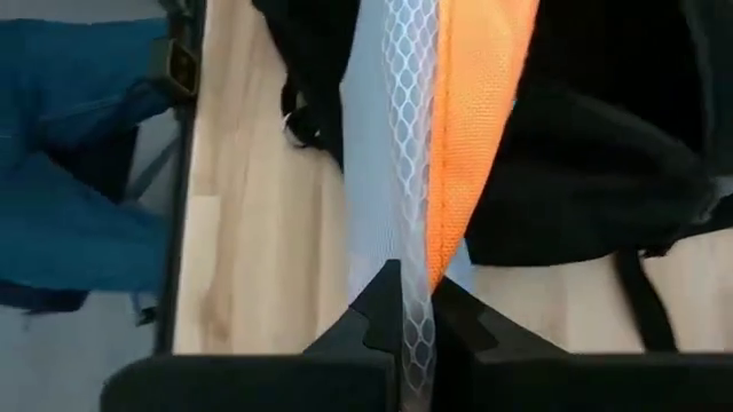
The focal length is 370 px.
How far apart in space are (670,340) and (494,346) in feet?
1.18

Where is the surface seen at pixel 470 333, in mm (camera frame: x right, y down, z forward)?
(18, 21, 63)

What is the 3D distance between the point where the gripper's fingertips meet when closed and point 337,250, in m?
0.25

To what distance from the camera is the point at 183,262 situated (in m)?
0.37

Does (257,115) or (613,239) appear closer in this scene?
(613,239)

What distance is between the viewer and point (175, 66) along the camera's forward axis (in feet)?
1.18

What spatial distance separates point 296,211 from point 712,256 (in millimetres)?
378

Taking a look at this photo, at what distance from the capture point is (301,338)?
1.128ft

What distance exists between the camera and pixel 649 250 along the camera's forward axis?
1.065 feet

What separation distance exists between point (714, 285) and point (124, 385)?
0.43 meters

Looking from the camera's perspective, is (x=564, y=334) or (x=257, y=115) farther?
(x=257, y=115)

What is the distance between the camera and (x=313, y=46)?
35.0 centimetres

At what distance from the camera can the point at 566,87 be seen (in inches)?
13.16

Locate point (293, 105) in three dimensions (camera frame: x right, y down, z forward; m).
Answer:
(-0.075, -0.106, 0.385)

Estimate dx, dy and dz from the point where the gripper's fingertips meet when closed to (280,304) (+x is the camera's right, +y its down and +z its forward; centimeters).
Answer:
(-9.2, 7.3, 24.2)

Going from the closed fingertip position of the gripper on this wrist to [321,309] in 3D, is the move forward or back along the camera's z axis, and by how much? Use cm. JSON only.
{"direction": "forward", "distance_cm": 23.8}

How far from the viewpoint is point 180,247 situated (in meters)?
0.37

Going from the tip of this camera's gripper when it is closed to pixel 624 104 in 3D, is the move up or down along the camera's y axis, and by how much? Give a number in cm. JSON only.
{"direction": "up", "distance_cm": 10.7}

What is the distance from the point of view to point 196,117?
0.40 m

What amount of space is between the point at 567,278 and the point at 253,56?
38.5cm

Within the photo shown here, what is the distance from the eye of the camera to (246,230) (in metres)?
0.37

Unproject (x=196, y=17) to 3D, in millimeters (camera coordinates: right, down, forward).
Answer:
(-193, -216, 417)

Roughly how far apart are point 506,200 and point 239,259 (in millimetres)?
253

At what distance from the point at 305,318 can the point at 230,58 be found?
28.7cm
